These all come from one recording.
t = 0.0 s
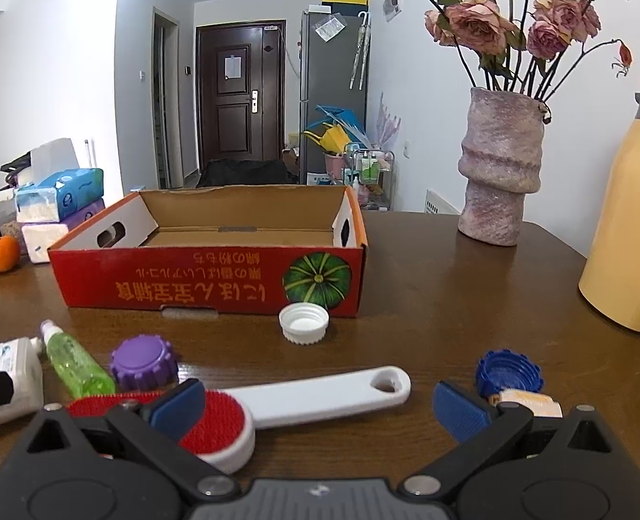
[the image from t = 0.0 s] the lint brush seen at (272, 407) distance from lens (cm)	19.3
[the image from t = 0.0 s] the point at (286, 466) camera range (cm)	17.7
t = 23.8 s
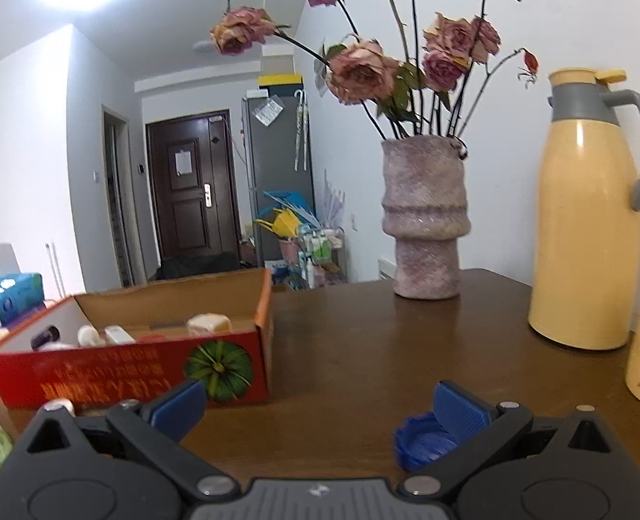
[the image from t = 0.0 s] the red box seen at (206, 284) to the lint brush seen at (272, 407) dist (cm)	14.7
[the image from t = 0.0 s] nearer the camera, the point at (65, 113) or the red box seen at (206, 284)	red box seen at (206, 284)
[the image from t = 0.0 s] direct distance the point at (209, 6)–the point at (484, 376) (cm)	501.4
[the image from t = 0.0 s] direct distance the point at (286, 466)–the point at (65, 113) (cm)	310.3
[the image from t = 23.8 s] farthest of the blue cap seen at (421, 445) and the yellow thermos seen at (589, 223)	yellow thermos
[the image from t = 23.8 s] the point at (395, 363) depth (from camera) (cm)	33.3
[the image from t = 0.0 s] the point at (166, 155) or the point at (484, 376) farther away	point at (166, 155)
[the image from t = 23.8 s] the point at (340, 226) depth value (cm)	221.4
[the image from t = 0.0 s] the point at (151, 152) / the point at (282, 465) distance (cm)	353.2
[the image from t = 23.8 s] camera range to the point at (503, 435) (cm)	6.7
